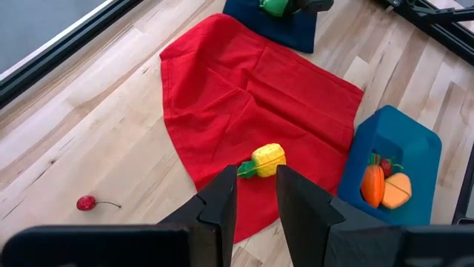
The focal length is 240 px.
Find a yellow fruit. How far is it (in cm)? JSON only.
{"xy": [269, 158], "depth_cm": 36.9}
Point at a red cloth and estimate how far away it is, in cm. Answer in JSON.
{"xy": [250, 97], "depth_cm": 42.2}
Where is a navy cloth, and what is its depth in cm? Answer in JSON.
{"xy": [290, 30], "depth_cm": 50.5}
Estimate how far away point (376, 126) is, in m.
0.395
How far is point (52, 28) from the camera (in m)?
1.316
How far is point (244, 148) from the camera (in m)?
0.406
